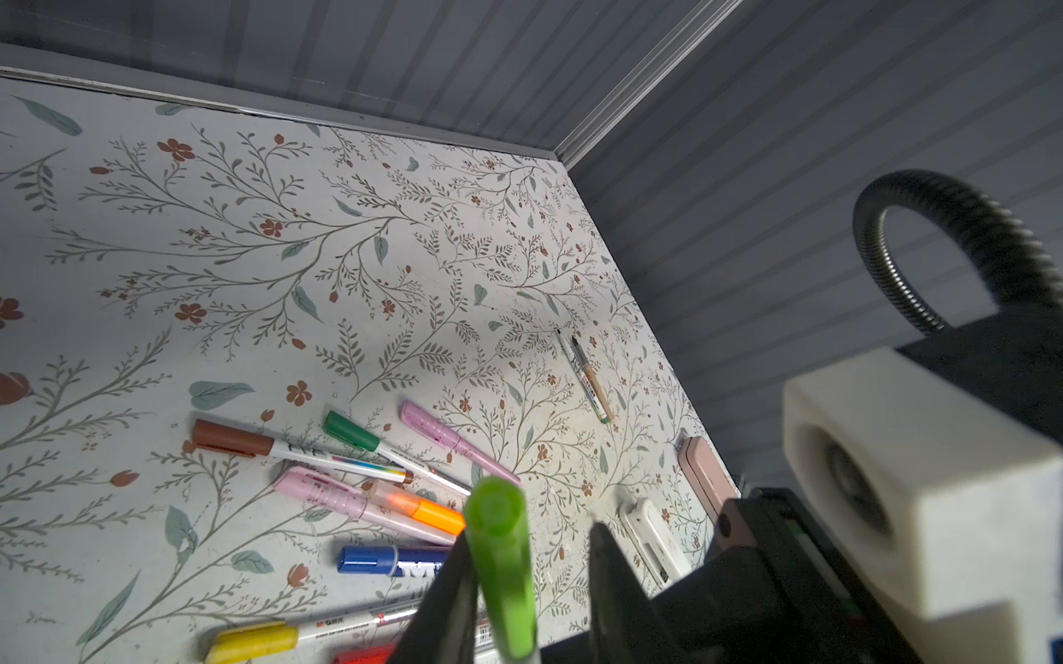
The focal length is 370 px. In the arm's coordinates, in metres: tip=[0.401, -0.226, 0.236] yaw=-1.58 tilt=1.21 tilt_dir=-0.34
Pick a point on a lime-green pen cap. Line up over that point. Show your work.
Lime-green pen cap: at (499, 569)
Going straight down, the gripper lands at: (297, 592)
Gap right in the image ~ -0.020 m (as if seen from straight overhead; perspective puts the point's pixel right of the landing spot)
Gap up in the image ~ -0.006 m (as if seen from straight overhead; perspective puts the point's pixel above the landing spot)
Image right, in the arm's axes = (cos(yaw), sin(yaw)) = (cos(-1.58), sin(-1.58)) = (-0.009, -1.000)
Image up, in the arm's axes = (-sin(yaw), cos(yaw)) = (1.000, -0.009)
Move = gap right * image right + gap up * image up = -0.020 * (-0.009, -1.000) + (-0.006) * (1.000, -0.009) = (-0.006, 0.020) m
Target = tip + move = (0.401, -0.226) + (-0.006, 0.020) = (0.395, -0.206) m
Length of the move = sqrt((-0.006)**2 + 0.020**2) = 0.021 m
Lined up already (within 0.02 m)? 0.021 >= 0.02, so no
